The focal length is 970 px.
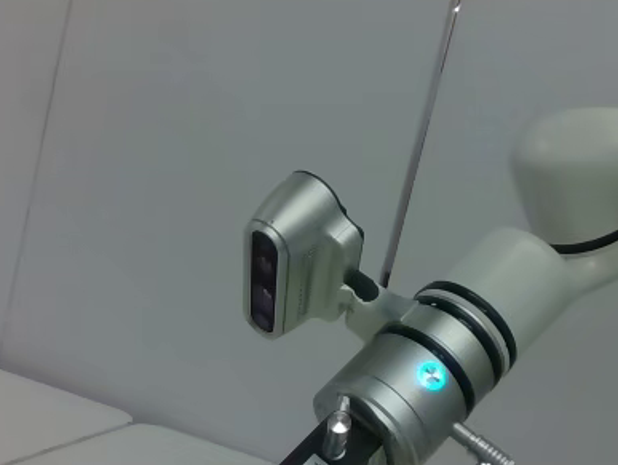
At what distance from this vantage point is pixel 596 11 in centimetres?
82.3

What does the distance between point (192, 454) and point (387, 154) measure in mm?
321

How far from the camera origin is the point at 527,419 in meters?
0.841

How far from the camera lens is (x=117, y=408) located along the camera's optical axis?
94.7 cm

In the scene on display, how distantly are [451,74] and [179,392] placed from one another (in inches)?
15.27

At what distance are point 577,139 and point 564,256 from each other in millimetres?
65

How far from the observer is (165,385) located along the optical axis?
36.81 inches

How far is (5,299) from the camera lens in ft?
3.231

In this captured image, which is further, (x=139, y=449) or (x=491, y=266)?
(x=139, y=449)

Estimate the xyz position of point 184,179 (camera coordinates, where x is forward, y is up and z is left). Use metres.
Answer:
(0.935, 0.051, 0.120)

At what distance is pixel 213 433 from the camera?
917mm

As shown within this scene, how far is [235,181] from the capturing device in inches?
36.21

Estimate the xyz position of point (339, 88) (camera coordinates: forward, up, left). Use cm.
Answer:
(88.9, 12.9, -2.7)

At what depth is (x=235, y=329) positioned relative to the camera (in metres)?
0.917

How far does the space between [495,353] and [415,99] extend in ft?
1.343

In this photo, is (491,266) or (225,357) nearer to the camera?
(491,266)

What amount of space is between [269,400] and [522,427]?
0.229m

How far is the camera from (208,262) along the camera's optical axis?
0.926 meters

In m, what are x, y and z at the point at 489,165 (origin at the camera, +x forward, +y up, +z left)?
(0.849, 0.057, -0.153)

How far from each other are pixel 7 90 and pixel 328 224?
56.3 centimetres

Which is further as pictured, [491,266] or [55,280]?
[55,280]
